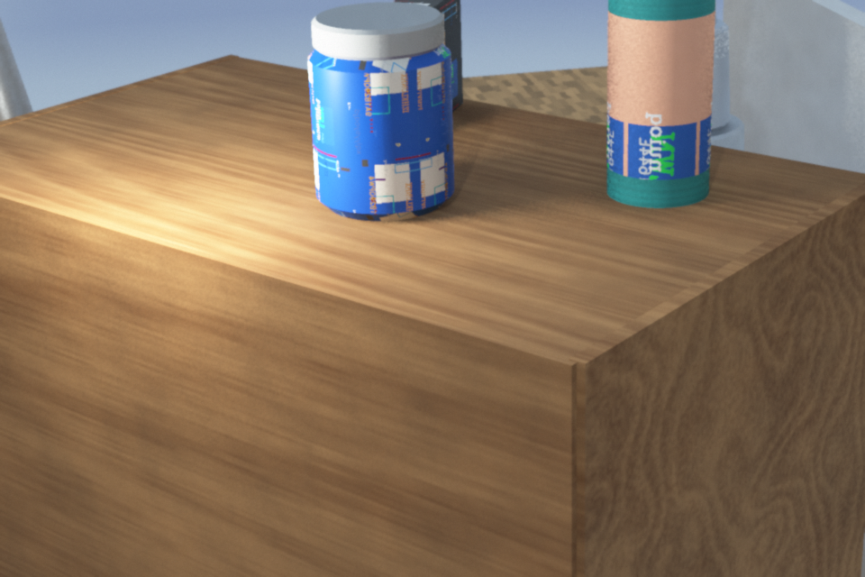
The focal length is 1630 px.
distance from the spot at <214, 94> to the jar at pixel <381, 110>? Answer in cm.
approx 29.0 centimeters
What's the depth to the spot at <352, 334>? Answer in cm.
Maybe 73.0 centimeters.
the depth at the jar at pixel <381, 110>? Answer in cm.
79.0 centimeters or so.
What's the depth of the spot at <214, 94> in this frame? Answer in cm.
Looks like 105.3 centimeters.
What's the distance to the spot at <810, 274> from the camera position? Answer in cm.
It's about 80.2 centimeters away.
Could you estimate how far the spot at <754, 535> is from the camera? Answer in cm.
Its depth is about 81.7 centimeters.
